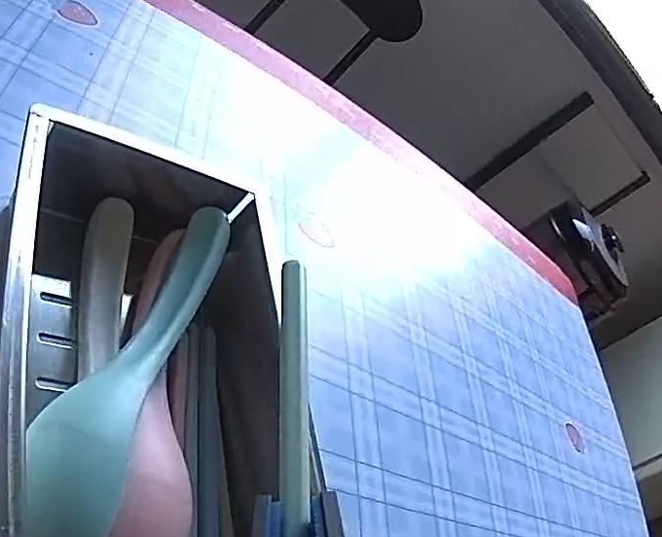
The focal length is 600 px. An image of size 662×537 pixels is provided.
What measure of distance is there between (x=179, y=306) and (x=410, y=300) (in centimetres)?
18.6

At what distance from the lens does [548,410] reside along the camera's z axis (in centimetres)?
41.7

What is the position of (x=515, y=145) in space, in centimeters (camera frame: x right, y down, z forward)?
(44.7, -30.9, 139.8)

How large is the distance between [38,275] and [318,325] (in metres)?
0.13

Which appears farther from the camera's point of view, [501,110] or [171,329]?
[501,110]

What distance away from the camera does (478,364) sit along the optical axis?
37.3cm

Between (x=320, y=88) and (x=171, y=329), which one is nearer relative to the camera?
(x=171, y=329)

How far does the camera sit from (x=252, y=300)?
0.685 ft

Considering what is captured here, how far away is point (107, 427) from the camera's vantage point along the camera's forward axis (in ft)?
0.46

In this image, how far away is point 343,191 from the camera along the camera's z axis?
372 millimetres

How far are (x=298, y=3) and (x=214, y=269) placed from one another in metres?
0.98

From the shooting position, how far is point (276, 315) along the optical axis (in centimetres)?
19.9

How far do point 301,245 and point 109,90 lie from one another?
0.12 meters

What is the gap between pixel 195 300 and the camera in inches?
7.91

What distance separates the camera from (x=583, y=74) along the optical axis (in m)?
1.25

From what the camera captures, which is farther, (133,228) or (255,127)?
(255,127)

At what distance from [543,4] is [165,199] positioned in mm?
1166

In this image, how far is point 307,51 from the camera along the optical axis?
3.732 ft

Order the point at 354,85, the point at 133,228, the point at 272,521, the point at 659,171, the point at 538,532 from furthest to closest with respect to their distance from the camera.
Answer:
the point at 659,171
the point at 354,85
the point at 538,532
the point at 133,228
the point at 272,521

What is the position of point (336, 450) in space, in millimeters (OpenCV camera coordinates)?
(3, 75, 240)

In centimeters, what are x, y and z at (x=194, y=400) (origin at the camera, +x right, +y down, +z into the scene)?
(-4.6, 4.3, 19.3)

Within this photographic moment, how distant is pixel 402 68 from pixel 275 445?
3.864 ft

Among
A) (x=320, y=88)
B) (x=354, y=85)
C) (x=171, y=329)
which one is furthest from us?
(x=354, y=85)
